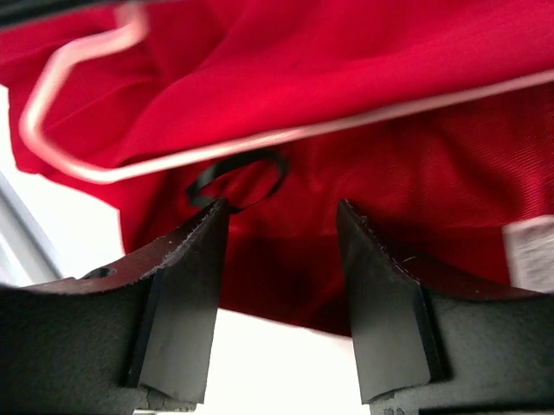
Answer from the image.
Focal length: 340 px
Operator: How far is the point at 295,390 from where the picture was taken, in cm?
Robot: Its depth is about 17.0 cm.
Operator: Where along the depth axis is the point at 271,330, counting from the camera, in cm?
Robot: I'd estimate 17.4 cm.
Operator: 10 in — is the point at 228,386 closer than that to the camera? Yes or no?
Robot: yes
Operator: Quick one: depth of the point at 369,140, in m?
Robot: The point at 369,140 sits about 0.132 m away.
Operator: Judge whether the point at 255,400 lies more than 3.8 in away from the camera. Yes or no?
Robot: yes
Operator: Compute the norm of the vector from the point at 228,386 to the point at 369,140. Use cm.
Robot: Looks like 14.6 cm.
